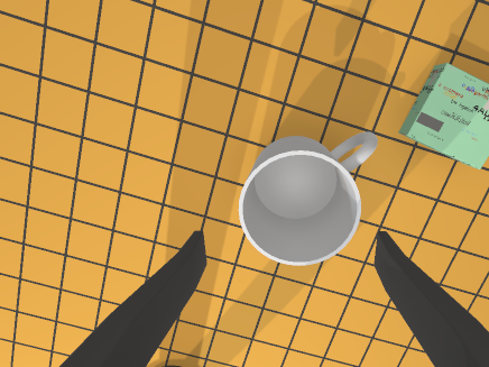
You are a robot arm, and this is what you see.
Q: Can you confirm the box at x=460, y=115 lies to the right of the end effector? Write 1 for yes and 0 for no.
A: 1
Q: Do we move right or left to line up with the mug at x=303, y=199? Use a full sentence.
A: The mug at x=303, y=199 is positioned to the gripper's right.
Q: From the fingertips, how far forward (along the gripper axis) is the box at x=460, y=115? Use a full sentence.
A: Ignoring sideways offset, the box at x=460, y=115 is ahead of the fingertips along the gripper's pointing direction by 13.8 cm.
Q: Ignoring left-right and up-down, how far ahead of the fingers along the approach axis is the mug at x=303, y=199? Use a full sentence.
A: The remaining forward travel before the fingers are even with the mug at x=303, y=199 is 14.6 cm.
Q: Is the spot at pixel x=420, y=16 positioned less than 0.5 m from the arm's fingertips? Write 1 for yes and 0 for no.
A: 1
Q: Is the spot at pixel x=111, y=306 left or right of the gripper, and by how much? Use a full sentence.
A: The sideways correction needed to align the end effector with the spot at pixel x=111, y=306 is 21.0 cm to the left.
